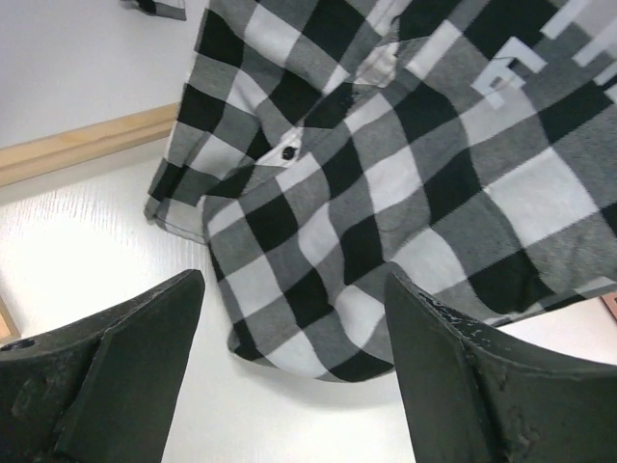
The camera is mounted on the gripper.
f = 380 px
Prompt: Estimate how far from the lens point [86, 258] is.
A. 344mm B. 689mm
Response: A

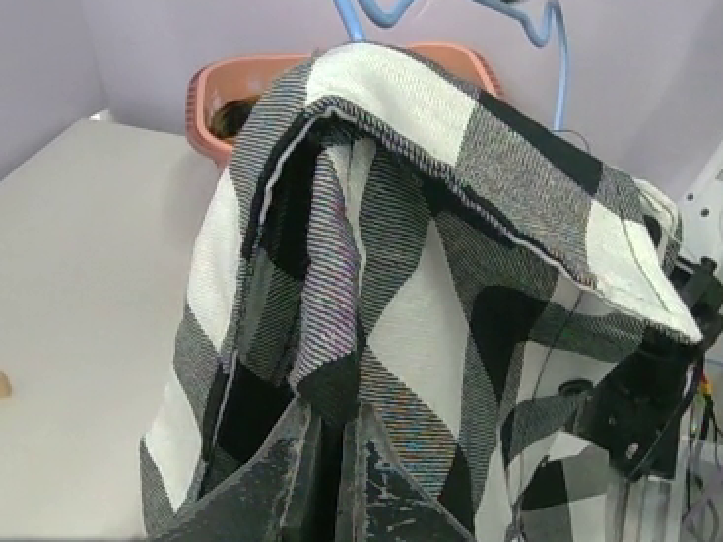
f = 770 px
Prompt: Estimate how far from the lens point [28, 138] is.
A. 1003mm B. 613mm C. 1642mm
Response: A

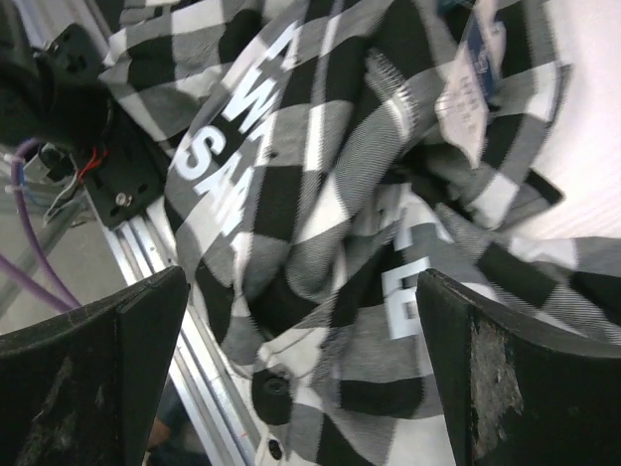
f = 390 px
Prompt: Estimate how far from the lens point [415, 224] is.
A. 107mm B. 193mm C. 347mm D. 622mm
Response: B

